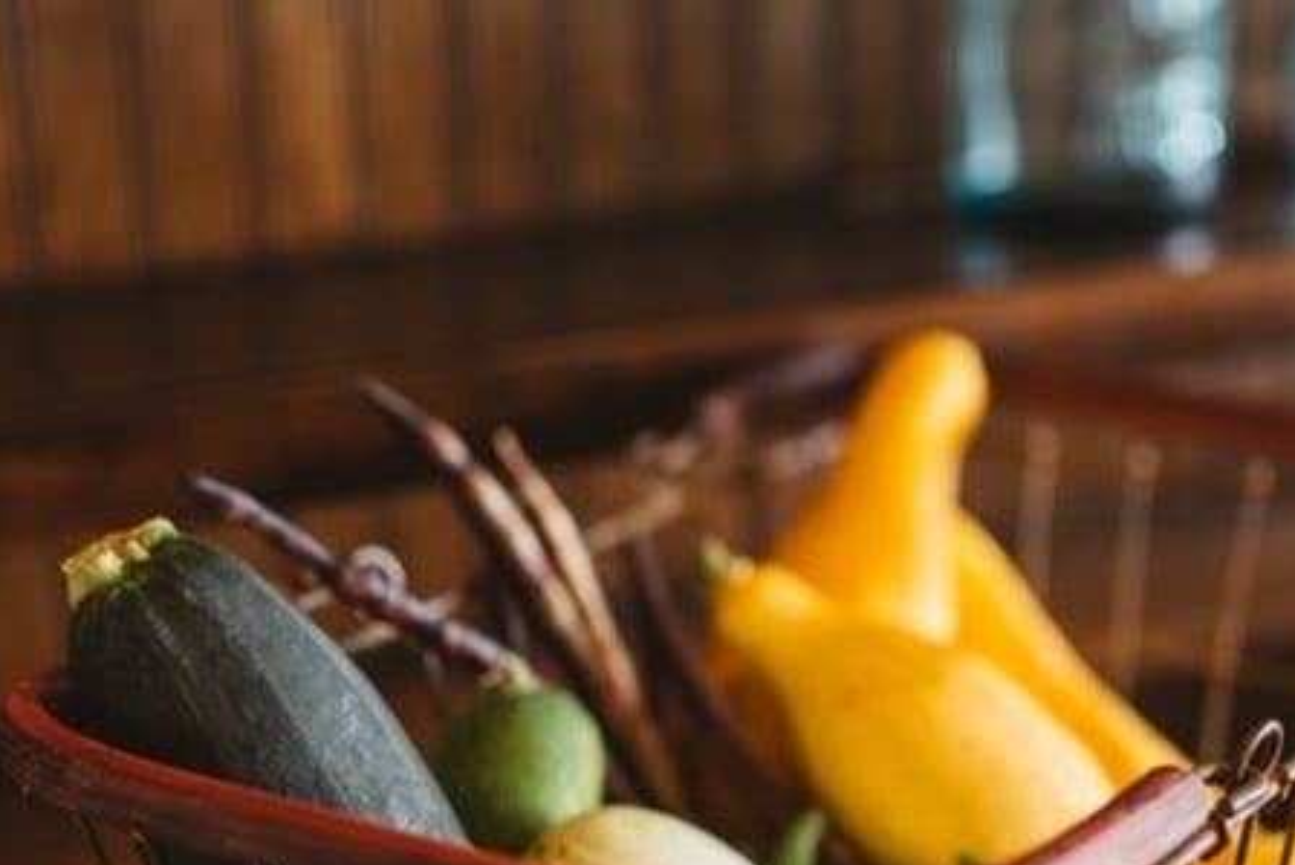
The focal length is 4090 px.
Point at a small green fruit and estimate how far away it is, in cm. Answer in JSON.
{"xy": [518, 762], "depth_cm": 101.2}
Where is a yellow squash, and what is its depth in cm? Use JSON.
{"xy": [906, 733], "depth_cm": 110.1}
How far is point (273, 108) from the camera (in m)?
1.408
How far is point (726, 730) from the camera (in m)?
1.135
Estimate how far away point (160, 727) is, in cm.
90.4
